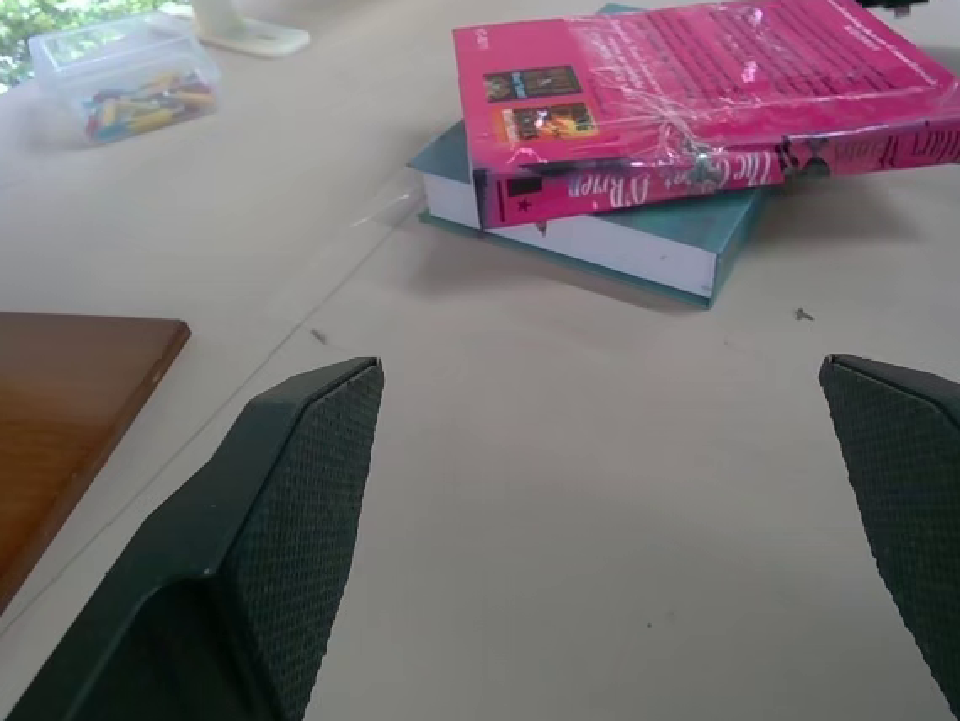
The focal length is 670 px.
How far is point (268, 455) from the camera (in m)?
0.067
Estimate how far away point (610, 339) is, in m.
0.274
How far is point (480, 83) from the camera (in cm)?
31.7
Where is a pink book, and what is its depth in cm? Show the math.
Pixel: (634, 108)
Edges: (467, 129), (945, 69)
Size in the image = √((945 - 467)² + (129 - 69)²) = 482 px
Real size ≈ 22.0 cm
Depth = focal length · real size / size in the image = 670 · 22.0 / 482 = 30.6 cm
